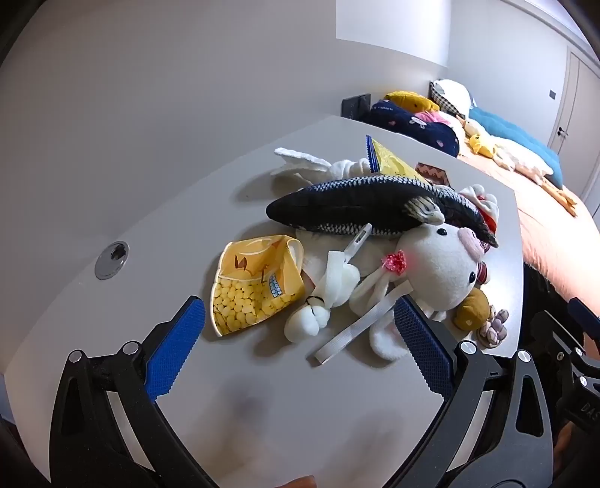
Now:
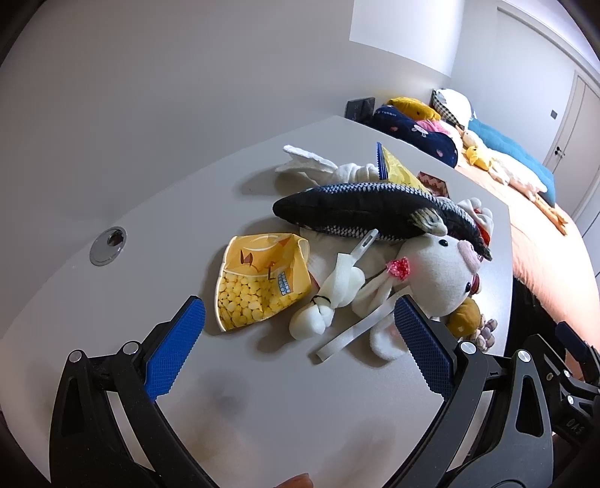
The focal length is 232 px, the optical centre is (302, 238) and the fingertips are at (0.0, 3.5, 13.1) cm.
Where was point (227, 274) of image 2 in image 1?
[222, 280]
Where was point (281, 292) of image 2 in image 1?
[272, 295]
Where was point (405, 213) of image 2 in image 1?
[399, 203]
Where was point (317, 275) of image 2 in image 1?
[313, 275]
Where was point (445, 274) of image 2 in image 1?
[445, 265]
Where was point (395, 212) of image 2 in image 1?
[388, 204]
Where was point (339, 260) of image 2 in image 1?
[331, 258]
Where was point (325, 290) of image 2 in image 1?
[318, 290]
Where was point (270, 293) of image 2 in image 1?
[262, 296]
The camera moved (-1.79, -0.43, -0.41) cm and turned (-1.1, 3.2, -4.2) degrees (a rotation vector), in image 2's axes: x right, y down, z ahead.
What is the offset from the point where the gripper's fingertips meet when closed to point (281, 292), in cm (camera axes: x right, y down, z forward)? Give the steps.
Match in image 1: (272, 295)
Lens distortion: small
Corrected for the turn = (272, 295) rotated by (1.1, -3.2, 4.2) degrees = (255, 288)
Parallax in x = 255 - 281 = -26 px
Pixels from centre = 255 - 302 = -47 px
Depth = (focal length · move right - pixels from centre · move ahead) / parallax = (232 · (-1.79) - (-47) · (-0.41)) / (-26) = (-415.28 - 19.27) / (-26) = -434.55 / (-26) = 16.7 cm
Right of the camera = (x - centre x) · depth / focal length = (281 - 302) · 16.7 / 232 = -1.5 cm
Down from the camera = (y - centre y) · depth / focal length = (292 - 238) · 16.7 / 232 = 3.9 cm
Offset = (right, down, depth) - fingertips = (-1.5, 3.9, 16.7) - (0.0, 3.5, 13.1) = (-1.5, 0.4, 3.6) cm
Between the fingers? no
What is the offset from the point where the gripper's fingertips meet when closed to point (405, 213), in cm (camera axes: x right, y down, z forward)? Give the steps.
Match in image 1: (399, 203)
Lens distortion: too large to triangulate
Estimated depth ≈ 18.6 cm
Right of the camera ≈ 9.0 cm
Down from the camera ≈ -2.2 cm
Offset = (right, down, depth) - fingertips = (9.0, -2.2, 18.6) - (0.0, 3.5, 13.1) = (9.0, -5.7, 5.5) cm
Between the fingers? no
